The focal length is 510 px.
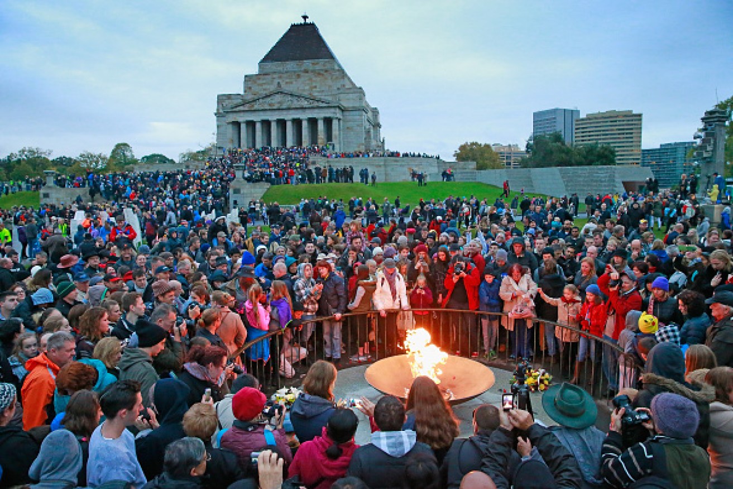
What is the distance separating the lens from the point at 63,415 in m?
4.65

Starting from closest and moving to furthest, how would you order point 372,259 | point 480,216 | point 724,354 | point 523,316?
point 724,354 → point 523,316 → point 372,259 → point 480,216

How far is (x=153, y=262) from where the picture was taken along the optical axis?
11.2 meters

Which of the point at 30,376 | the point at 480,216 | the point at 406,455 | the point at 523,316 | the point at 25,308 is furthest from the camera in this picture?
the point at 480,216

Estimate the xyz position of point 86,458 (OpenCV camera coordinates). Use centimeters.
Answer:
(-231, 176, 420)

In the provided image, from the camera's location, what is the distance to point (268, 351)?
8.92m

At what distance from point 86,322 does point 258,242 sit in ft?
33.8

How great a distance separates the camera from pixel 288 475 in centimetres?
429

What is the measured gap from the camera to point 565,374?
9.48 m

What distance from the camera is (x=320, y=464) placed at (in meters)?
4.07

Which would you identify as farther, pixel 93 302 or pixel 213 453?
pixel 93 302

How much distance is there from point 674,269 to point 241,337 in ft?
31.2

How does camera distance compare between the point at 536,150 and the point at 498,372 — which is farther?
the point at 536,150

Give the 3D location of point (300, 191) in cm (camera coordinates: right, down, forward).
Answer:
(-517, -419, 3994)

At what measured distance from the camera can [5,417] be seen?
14.4ft

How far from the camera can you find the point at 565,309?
9.49 metres

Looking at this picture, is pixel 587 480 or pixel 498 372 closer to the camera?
pixel 587 480

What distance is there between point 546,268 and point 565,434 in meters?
6.28

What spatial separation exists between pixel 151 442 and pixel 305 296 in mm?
5594

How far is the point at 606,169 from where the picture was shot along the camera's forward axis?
4234 centimetres

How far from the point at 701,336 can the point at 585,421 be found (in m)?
4.06

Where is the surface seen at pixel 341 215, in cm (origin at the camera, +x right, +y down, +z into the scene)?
(-117, -137, 2417)

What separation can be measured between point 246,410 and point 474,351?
7.16 meters
